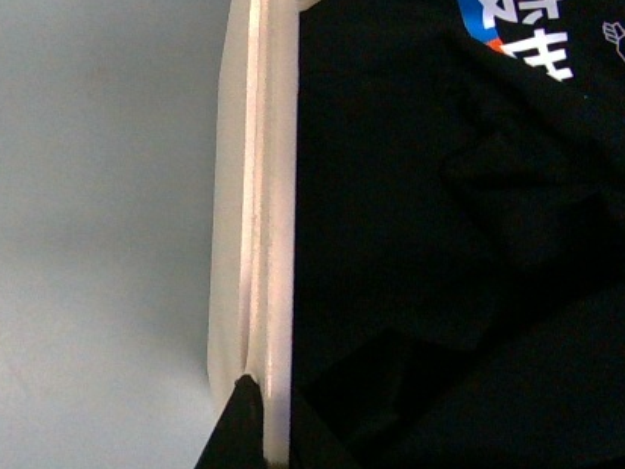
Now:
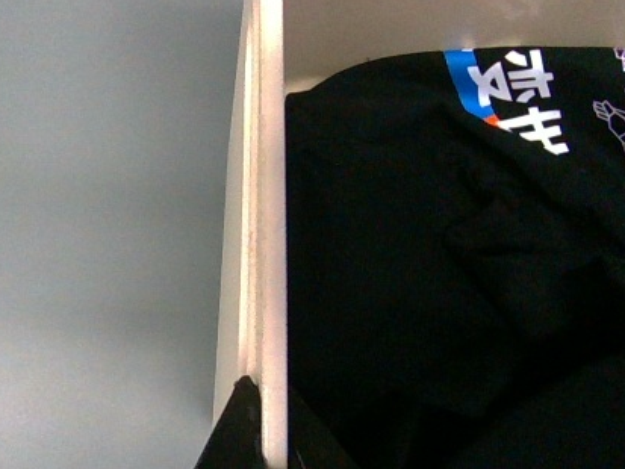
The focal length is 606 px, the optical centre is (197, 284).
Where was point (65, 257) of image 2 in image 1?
[42, 462]
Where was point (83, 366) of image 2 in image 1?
out of view
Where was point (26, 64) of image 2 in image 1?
out of view
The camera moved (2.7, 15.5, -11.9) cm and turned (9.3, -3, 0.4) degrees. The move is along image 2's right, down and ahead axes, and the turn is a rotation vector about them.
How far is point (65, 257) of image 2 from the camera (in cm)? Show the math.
Same point in image 1: (42, 462)
Lens distortion: small
Corrected for the turn = (42, 462) rotated by (-9.3, 3, -0.4) degrees = (68, 573)
Shift in y = 573 − 257 = 316 px
Pixels from centre = 573 − 284 = 289 px
Depth = (focal length × move down − pixels from centre × move ahead) ÷ shift = (606 × 15.5 − 289 × (-11.9)) ÷ 316 = (9393 − (-3439.1)) ÷ 316 = 12832.1 ÷ 316 = 40.6 cm
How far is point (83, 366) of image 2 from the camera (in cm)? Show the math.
Same point in image 1: out of view, so can't triangulate
Estimated depth ≈ 39.3 cm
